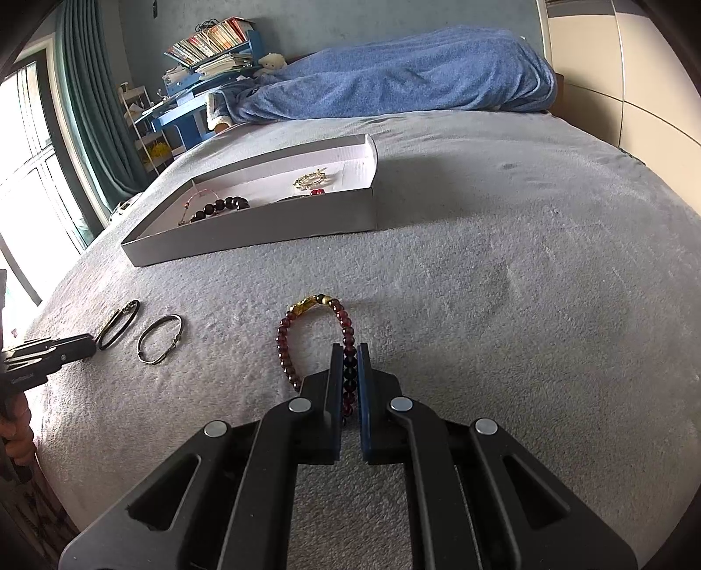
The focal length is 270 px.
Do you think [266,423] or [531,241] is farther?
[531,241]

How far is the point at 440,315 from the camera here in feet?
0.461

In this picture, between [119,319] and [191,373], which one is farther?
[119,319]

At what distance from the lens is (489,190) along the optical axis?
0.239 meters

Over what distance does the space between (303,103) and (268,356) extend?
3.397 ft

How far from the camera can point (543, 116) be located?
58.3 centimetres

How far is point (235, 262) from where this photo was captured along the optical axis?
215mm

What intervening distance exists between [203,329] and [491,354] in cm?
17.5

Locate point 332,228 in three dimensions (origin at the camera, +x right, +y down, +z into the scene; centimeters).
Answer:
(-1.2, -4.7, 21.2)

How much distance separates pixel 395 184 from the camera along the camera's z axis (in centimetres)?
27.4

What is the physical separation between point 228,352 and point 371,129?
0.530m

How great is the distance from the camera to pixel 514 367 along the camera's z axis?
0.353 feet

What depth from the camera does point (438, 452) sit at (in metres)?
0.053

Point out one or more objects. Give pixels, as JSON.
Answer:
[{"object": "dark red bead bracelet", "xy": [283, 347]}]

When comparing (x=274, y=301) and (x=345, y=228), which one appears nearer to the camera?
(x=274, y=301)

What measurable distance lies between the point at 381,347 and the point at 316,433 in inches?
2.88

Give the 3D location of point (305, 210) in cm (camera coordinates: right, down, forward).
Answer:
(-3.2, -5.9, 20.1)

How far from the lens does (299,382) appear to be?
0.410ft
